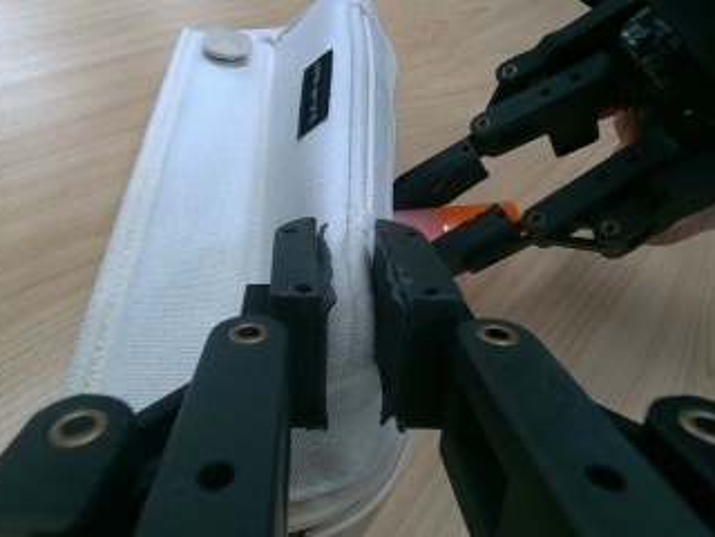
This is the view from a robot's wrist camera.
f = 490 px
(1) whats closer to the camera the surface at [675, 21] or the surface at [331, 211]
Reply in plain English.
Solution: Of the two, the surface at [675, 21] and the surface at [331, 211], the one nearest the camera is the surface at [331, 211].
(2) If I drew a straight line from the surface at [331, 211] to the surface at [675, 21], how long would it be in centimeters? Reply in plain English.
Solution: In the real scene, the surface at [331, 211] and the surface at [675, 21] are separated by 12.0 cm, point to point.
(3) Checking: how far is the surface at [678, 106] from the surface at [304, 104] in centimeters? Reply in plain English.
Solution: The surface at [304, 104] lies at a distance from the surface at [678, 106] of about 11.9 cm.
(4) Camera-to-surface at [304, 104] range in centimeters? Reply in plain English.
Solution: The surface at [304, 104] is at a depth of 17.9 cm.
(5) What is the distance between the camera and the surface at [678, 106] in centimeters? Reply in plain English.
Solution: The camera is separated from the surface at [678, 106] by 15.4 cm.
(6) Pick the nearer of the surface at [378, 146] and the surface at [405, 379]. Reply in plain English.
Solution: Of the surface at [378, 146] and the surface at [405, 379], the one in front from the camera's view is the surface at [405, 379].
